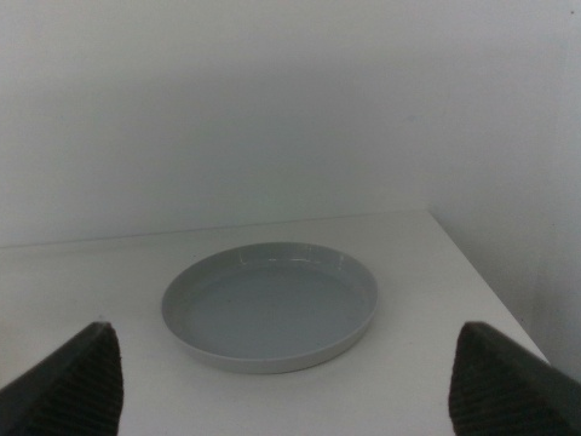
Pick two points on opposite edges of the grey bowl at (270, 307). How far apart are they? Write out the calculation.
Real span ~ 18.0 cm
Edges: (162, 307), (374, 307)
Span in pixels = 374 - 162 = 212 px
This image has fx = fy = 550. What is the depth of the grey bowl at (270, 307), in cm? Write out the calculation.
Distance from the camera = focal length * real span / span in pixels = 550 * 18.0 / 212 = 46.7 cm
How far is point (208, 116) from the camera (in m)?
0.609
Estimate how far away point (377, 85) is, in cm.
60.2
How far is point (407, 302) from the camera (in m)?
0.487
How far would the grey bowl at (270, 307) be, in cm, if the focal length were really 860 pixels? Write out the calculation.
Distance from the camera = focal length * real span / span in pixels = 860 * 18.0 / 212 = 73.0 cm
